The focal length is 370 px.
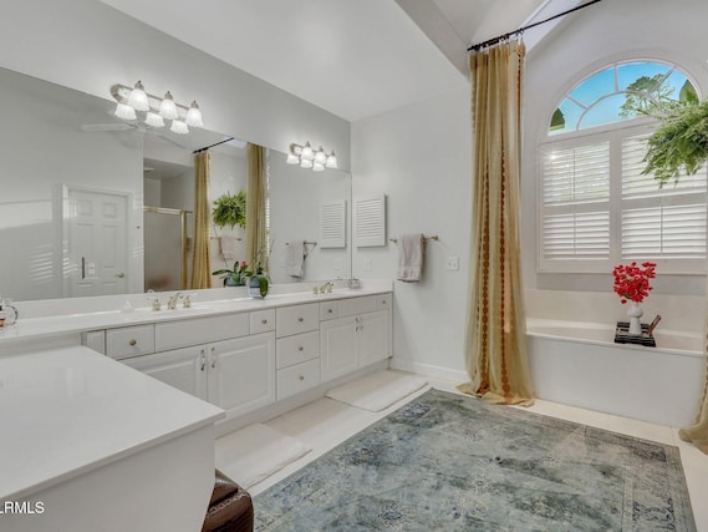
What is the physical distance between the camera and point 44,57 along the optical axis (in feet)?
6.24

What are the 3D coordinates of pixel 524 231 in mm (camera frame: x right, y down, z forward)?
(1698, -347, 3750)

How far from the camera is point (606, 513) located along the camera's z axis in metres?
1.63

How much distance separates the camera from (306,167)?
352cm

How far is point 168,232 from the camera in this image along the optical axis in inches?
95.8

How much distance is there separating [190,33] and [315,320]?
84.4 inches

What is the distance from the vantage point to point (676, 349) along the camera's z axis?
2.69 m

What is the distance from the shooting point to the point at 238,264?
2.88m

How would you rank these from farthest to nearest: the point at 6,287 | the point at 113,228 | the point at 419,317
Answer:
the point at 419,317, the point at 113,228, the point at 6,287

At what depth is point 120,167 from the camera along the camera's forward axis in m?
2.18

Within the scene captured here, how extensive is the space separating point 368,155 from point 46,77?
103 inches

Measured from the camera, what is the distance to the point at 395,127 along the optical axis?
3.65 metres

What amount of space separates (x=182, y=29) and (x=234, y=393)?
2.34 m

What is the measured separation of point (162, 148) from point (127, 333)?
127 cm

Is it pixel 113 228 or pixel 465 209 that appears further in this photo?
pixel 465 209

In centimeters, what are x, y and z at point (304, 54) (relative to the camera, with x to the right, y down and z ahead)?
(-37, -154, 269)

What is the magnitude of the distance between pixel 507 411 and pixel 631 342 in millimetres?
999

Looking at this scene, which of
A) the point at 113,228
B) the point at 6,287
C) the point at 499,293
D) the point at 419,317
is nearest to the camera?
the point at 6,287

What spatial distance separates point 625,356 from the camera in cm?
260

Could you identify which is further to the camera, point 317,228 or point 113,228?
point 317,228

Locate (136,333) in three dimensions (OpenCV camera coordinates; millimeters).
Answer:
(-1073, 331, 1787)

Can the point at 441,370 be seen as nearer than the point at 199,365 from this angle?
No

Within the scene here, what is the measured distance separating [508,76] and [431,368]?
251cm
